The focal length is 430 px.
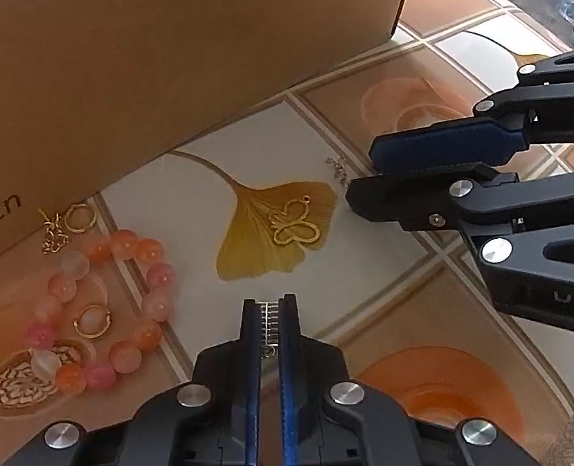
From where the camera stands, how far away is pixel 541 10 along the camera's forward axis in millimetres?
1254

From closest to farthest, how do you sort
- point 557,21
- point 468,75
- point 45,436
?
point 45,436
point 468,75
point 557,21

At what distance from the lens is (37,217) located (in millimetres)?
135

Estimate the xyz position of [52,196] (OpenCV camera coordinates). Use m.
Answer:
(-0.083, -0.012, 0.135)

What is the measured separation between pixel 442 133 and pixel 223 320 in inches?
3.75

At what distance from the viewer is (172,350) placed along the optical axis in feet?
0.410

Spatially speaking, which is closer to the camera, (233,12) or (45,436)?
(45,436)

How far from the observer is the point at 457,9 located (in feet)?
0.792

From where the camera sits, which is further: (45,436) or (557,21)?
(557,21)

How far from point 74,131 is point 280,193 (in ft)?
0.252

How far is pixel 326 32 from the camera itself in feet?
0.570

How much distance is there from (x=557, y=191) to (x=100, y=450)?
11.3 centimetres

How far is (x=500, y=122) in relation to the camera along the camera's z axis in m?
0.123

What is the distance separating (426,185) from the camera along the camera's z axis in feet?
0.410

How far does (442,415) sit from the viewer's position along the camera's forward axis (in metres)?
0.119

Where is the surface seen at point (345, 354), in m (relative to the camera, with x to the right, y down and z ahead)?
(0.018, 0.038, 0.128)

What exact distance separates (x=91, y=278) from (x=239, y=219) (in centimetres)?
5.6
